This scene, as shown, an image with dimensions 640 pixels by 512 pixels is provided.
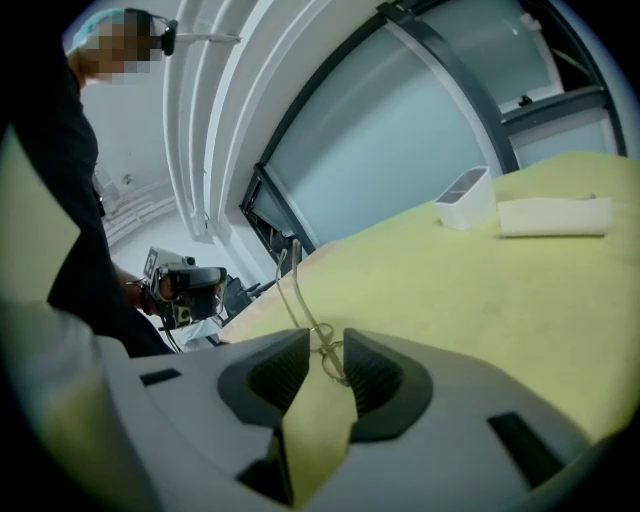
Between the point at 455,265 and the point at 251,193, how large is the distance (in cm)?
207.4

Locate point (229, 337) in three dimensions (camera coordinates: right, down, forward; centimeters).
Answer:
(-32.3, 28.4, 41.8)

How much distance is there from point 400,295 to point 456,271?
9.2cm

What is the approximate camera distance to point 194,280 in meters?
0.19

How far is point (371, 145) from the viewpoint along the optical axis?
0.80 meters

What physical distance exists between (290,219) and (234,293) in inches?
67.93

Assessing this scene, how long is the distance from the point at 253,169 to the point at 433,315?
1.85 m

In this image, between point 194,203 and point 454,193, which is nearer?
point 454,193

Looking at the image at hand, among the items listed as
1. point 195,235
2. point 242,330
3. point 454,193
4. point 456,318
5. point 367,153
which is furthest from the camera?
point 195,235

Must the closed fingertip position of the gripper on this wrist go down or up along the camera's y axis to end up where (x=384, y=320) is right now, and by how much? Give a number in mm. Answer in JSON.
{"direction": "down", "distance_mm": 39}

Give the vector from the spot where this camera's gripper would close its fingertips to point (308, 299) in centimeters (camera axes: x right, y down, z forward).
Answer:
(-3.8, 6.9, 28.0)

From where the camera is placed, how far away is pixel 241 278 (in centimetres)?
247.4

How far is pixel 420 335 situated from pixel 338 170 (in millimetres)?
1136

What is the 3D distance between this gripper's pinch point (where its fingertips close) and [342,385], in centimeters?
9.8

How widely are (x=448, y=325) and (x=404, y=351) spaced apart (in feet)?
0.36

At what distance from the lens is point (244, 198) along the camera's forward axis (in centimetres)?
191.0

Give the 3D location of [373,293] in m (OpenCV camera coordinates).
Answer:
(0.087, 0.072, 0.260)

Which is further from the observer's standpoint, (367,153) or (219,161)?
(219,161)

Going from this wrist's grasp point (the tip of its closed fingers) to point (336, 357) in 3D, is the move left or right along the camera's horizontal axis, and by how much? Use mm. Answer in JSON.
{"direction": "right", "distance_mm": 21}

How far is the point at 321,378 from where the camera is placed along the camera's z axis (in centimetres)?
15.3

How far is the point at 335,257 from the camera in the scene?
0.60 m

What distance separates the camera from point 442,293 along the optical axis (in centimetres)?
16.6

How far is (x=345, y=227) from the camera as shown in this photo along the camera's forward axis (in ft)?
4.21

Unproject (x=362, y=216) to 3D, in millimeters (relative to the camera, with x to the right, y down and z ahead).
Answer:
(288, -288, 1131)

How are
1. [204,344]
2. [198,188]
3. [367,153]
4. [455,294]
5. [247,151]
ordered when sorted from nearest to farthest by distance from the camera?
1. [455,294]
2. [367,153]
3. [247,151]
4. [198,188]
5. [204,344]

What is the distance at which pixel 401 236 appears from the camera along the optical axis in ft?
1.35
